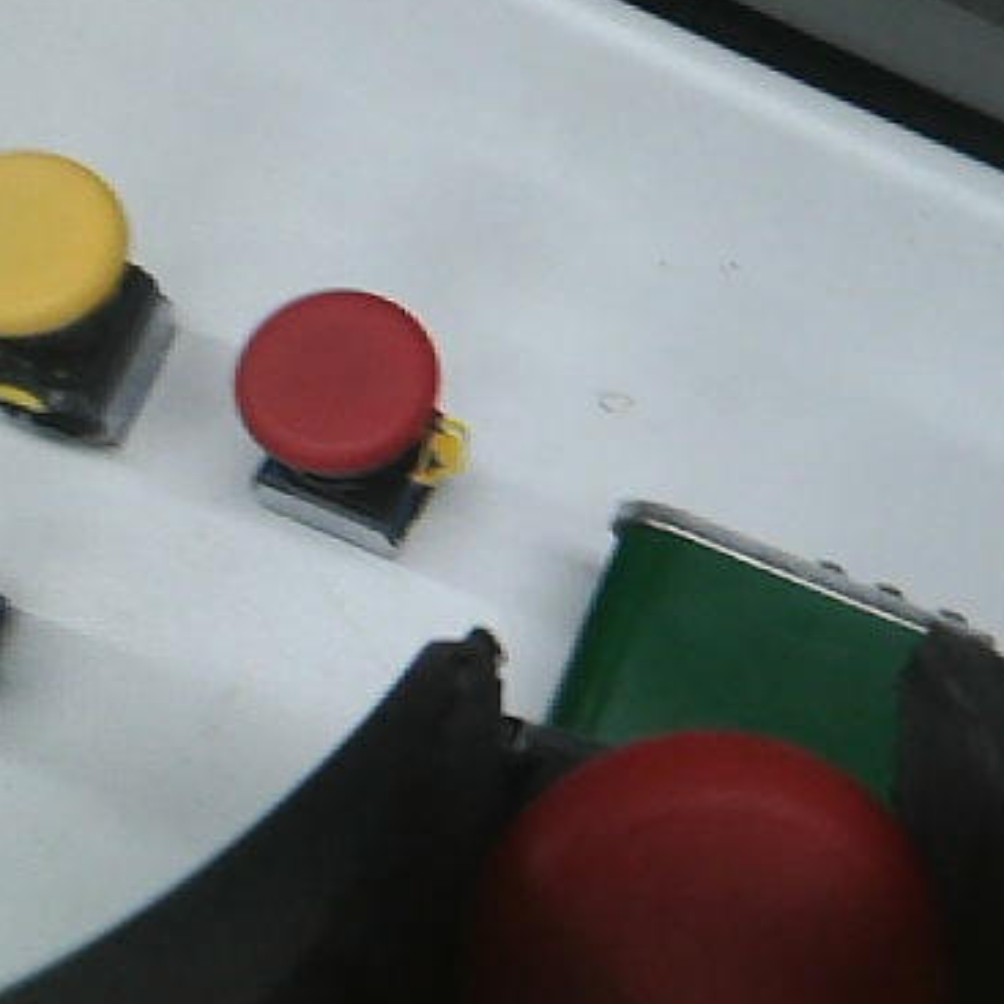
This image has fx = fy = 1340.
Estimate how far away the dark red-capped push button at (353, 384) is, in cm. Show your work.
Physical size ≈ 3.8 cm
Edge pixels: (236, 384), (439, 384)
Apparent size = 439 - 236 = 203 px
Depth = focal length · physical size / apparent size = 1340 · 3.8 / 203 = 25.1 cm
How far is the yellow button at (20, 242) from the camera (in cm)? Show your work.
Physical size ≈ 3.7 cm
Edge pixels: (20, 151), (20, 335)
Apparent size = 335 - 151 = 184 px
Depth = focal length · physical size / apparent size = 1340 · 3.7 / 184 = 26.9 cm
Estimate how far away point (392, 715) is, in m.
0.105
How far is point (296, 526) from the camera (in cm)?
32.3
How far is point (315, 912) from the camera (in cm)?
7.6
